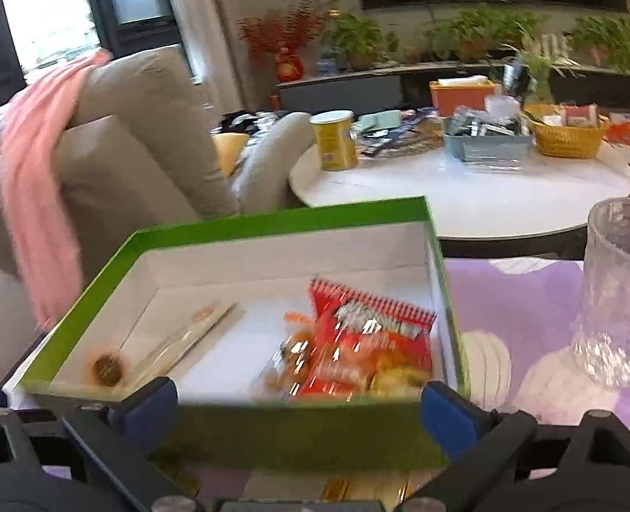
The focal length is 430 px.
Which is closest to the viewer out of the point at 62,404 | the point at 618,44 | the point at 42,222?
the point at 62,404

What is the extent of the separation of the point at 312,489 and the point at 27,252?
49.5 cm

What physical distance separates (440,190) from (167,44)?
187.3 cm

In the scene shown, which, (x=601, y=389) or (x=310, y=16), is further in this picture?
(x=310, y=16)

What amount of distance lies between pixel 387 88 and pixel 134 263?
2037 mm

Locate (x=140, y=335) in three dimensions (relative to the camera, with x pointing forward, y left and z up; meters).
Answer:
(0.358, 0.158, -0.071)

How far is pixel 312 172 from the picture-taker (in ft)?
2.99

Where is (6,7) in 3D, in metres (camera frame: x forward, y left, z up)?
(0.979, 1.036, 0.881)

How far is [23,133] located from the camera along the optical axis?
462 mm

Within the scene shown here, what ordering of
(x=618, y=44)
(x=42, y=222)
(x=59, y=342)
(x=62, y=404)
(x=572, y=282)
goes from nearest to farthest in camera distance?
(x=62, y=404) < (x=59, y=342) < (x=572, y=282) < (x=42, y=222) < (x=618, y=44)

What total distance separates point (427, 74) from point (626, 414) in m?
2.17

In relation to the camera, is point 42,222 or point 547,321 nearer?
point 547,321

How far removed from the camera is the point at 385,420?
18.3cm

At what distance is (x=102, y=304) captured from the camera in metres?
0.33

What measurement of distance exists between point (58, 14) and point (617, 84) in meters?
2.71

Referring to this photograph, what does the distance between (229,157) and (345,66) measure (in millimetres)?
1470

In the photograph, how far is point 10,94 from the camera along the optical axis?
1096mm

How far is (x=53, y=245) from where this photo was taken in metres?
0.49

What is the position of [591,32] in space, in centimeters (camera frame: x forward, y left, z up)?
(172.4, -151.3, 124.1)

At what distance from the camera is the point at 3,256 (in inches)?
26.81

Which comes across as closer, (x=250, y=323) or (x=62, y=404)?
(x=62, y=404)

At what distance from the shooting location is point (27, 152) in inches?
17.90

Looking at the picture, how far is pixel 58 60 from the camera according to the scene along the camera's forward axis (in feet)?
4.43
